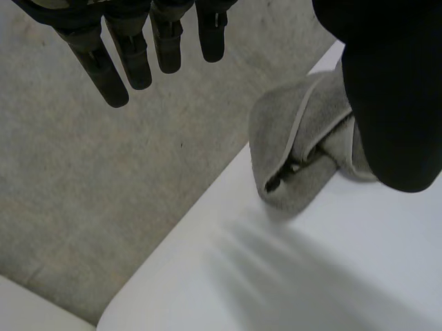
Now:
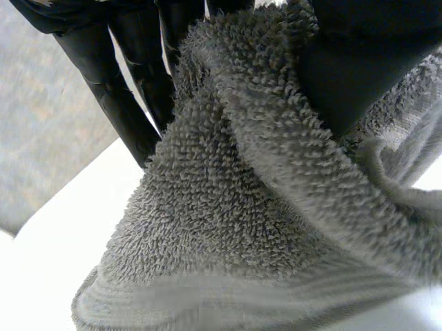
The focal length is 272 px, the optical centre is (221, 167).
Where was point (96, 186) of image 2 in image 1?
[200, 247]
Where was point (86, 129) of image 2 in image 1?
[172, 182]
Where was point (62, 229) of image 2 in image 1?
[168, 312]
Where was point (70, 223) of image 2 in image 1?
[179, 300]
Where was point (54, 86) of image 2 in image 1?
[140, 137]
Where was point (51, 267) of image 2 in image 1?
out of view
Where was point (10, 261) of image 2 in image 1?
out of view
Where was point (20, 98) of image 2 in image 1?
[105, 153]
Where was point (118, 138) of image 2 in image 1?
[207, 190]
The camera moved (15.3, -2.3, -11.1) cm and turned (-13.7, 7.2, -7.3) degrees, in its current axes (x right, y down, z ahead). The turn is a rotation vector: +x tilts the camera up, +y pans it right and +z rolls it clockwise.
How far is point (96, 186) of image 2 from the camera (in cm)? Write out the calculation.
In image 1: (200, 247)
Lens distortion: small
Corrected for the turn = (200, 247) rotated by (13.7, -7.2, 7.3) degrees = (161, 175)
Parallax in x = 161 - 96 = 65 px
Pixels from centre = 161 - 221 = -60 px
Depth = (focal length * move right - pixels from centre * move ahead) / parallax = (272 * 15.3 - (-60) * (-11.1)) / 65 = (4161.6 - 666) / 65 = 3495.6 / 65 = 53.8 cm
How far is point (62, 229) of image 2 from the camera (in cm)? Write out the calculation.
In image 1: (168, 312)
Lens distortion: small
Corrected for the turn = (168, 312) rotated by (13.7, -7.2, 7.3) degrees = (125, 231)
Parallax in x = 125 - 62 = 63 px
Pixels from centre = 125 - 221 = -96 px
Depth = (focal length * move right - pixels from centre * move ahead) / parallax = (272 * 15.3 - (-96) * (-11.1)) / 63 = (4161.6 - 1065.6) / 63 = 3096 / 63 = 49.1 cm
